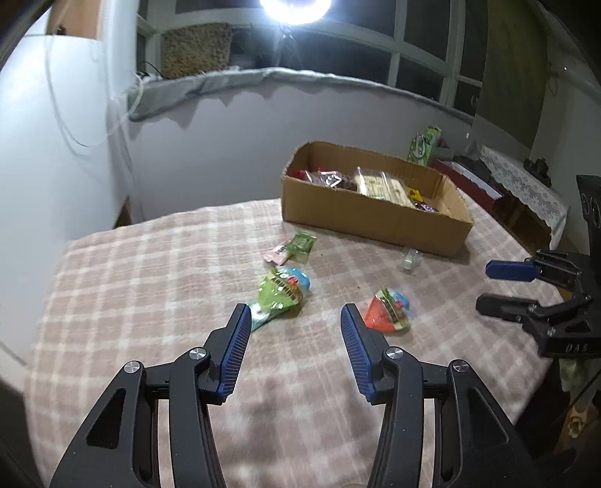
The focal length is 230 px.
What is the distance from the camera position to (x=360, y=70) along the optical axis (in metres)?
1.191

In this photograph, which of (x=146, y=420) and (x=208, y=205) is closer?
(x=146, y=420)

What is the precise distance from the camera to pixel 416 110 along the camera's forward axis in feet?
2.396

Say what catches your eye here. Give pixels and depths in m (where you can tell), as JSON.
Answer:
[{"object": "red-orange pack", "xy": [387, 310], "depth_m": 0.191}, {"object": "clear-wrapped green candy", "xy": [409, 259]}, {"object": "small green packet", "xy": [302, 244], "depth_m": 0.262}, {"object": "green pack", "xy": [282, 291], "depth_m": 0.199}, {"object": "pink packet", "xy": [276, 255], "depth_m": 0.250}, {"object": "cardboard box", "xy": [357, 216], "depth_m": 0.266}]

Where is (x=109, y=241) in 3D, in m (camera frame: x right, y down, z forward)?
(-0.262, -0.011, 0.248)

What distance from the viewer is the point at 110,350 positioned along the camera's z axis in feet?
0.481

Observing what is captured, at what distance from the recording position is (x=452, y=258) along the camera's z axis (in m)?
0.271

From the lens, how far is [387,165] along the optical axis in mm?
367

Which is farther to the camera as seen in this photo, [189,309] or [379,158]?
[379,158]

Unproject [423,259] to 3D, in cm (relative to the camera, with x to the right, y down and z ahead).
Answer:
(16.5, 1.2, 26.7)

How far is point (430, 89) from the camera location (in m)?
1.398

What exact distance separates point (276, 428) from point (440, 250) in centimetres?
27.7

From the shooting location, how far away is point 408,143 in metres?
0.834

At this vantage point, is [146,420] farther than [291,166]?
No

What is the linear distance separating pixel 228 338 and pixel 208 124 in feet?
2.155

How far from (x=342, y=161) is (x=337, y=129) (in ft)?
1.352

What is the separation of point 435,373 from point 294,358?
0.127 metres

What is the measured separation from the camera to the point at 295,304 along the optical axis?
0.196 metres
